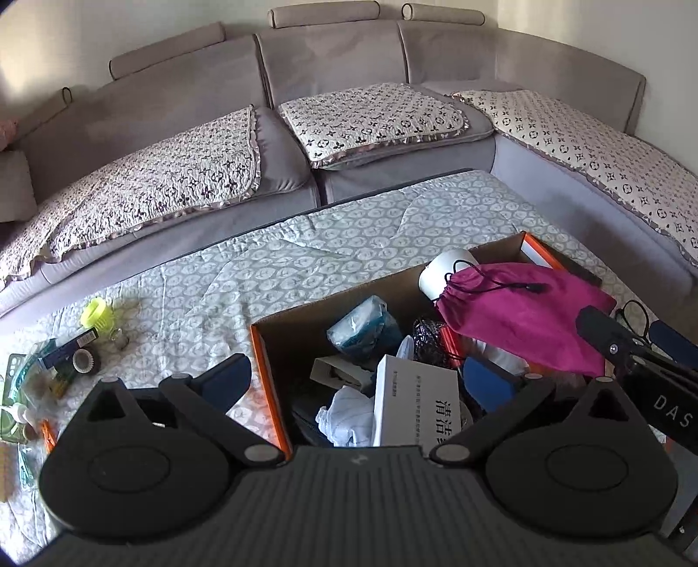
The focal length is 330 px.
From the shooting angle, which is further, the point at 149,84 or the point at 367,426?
the point at 149,84

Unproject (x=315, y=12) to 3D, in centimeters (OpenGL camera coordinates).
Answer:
(-16.2, 93.6, -84.2)

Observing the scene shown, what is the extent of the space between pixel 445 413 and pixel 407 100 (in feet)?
2.987

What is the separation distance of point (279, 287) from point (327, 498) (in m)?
0.276

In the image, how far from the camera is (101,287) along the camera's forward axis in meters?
0.562

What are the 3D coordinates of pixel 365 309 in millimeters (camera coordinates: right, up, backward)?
(2, -17, -198)

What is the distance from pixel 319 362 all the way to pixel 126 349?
22.6cm

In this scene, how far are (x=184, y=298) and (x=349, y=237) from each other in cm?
19.2

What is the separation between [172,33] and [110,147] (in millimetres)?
439

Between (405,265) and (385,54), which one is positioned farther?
(385,54)

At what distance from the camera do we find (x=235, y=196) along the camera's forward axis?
59.5cm

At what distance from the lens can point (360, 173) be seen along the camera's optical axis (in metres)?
0.714

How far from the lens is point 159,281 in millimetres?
326

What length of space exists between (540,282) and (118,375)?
36.1cm

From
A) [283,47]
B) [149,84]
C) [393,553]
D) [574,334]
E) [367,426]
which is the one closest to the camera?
[393,553]

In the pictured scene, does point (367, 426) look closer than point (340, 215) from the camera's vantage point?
Yes

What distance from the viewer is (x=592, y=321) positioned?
0.332ft

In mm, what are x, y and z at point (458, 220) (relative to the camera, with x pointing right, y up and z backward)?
(115, 71, -370)

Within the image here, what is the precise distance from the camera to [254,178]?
1.975 ft

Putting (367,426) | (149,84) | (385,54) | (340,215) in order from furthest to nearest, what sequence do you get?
(385,54) → (149,84) → (340,215) → (367,426)

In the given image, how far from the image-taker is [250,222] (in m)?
0.667

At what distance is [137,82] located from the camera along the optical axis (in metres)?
0.721

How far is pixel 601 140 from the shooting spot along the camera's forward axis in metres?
0.675
